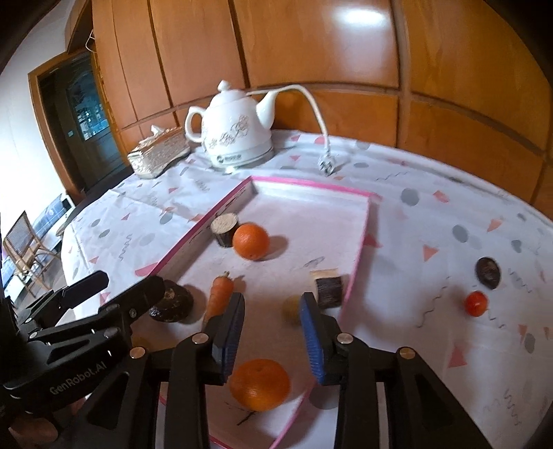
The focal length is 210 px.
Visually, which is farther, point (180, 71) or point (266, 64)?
point (180, 71)

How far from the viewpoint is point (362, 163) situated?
0.373 metres

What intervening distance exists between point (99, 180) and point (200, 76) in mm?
3711

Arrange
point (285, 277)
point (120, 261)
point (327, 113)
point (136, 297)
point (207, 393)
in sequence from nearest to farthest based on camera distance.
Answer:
point (136, 297), point (207, 393), point (285, 277), point (120, 261), point (327, 113)

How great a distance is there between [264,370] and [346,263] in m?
0.137

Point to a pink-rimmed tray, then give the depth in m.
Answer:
[363, 242], 0.230 m

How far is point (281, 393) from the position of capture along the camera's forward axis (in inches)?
4.24

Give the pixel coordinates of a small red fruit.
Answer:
[476, 303]

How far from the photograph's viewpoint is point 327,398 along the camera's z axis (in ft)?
0.403

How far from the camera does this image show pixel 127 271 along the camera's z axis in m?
0.253

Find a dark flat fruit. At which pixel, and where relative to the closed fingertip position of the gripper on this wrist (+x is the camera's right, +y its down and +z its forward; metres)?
[171, 303], offset (-0.092, 0.020, 0.044)

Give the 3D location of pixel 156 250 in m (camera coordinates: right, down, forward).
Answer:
(-0.169, 0.013, 0.278)

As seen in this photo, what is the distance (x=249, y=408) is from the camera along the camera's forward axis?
0.347 feet

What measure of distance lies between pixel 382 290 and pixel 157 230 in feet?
1.087

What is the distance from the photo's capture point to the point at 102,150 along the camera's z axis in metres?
2.617

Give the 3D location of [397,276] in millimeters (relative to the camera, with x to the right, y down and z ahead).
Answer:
(132, 37, 192)

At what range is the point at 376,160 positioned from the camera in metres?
0.368

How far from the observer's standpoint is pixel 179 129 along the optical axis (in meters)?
0.533

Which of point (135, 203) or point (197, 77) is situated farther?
point (197, 77)

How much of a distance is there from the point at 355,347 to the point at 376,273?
15.0 cm

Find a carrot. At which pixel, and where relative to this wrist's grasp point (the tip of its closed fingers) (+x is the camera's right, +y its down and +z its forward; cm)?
(218, 294), offset (-5.0, 1.2, 5.7)
